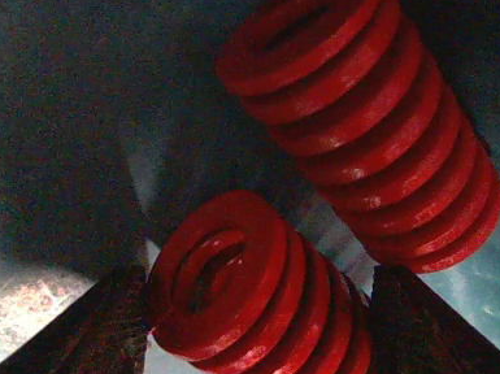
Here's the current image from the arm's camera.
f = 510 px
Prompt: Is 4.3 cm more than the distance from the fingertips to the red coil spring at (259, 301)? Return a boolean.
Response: true

